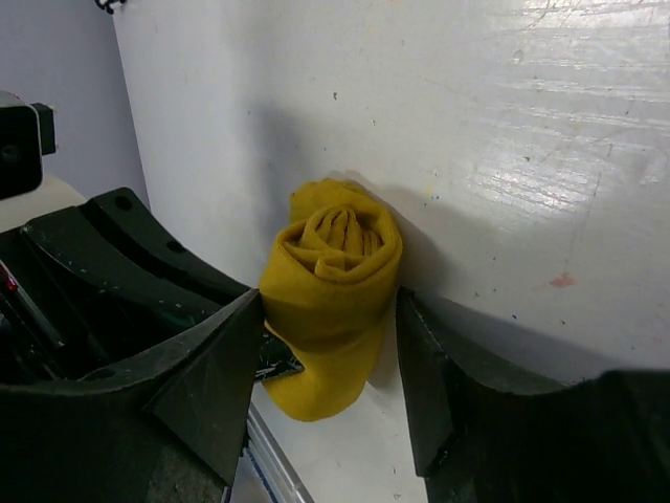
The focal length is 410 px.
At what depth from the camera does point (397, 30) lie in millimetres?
123

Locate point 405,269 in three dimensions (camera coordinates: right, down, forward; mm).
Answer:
(22, 7, 146)

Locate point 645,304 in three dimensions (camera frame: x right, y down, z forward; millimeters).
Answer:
(62, 11, 84)

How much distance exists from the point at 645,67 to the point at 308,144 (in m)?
0.13

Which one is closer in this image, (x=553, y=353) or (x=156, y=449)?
(x=156, y=449)

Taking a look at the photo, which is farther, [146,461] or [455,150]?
[455,150]

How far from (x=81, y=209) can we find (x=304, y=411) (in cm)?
13.1

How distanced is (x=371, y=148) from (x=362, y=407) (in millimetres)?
124

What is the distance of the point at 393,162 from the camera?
0.14 metres

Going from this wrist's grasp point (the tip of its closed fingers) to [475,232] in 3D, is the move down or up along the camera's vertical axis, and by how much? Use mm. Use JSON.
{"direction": "up", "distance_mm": 23}

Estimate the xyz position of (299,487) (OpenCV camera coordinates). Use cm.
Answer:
(-3.4, 18.6, 31.8)

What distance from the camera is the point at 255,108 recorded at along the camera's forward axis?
0.719 ft

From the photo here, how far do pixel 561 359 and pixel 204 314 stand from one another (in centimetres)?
12.5

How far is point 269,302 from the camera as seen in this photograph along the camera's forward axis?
0.14m

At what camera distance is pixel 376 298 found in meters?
0.13

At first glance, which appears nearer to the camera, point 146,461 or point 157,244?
point 146,461

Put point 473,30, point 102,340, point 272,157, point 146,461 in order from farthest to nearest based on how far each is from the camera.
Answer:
point 272,157, point 102,340, point 473,30, point 146,461

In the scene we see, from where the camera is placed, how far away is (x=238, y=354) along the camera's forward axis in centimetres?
11.3

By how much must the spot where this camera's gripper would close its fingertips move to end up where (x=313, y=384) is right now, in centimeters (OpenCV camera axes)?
(-0.6, 3.2, 0.4)

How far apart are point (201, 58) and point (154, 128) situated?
220 millimetres

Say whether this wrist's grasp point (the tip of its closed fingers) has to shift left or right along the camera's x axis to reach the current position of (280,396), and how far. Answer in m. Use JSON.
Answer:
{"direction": "left", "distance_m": 0.021}

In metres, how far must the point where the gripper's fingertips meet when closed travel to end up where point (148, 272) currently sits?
0.08

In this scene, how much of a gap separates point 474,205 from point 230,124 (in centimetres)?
19.0

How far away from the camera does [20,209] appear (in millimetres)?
180

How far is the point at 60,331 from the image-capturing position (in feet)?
0.53

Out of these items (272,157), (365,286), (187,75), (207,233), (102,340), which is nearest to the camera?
(365,286)

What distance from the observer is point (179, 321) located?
0.17 meters
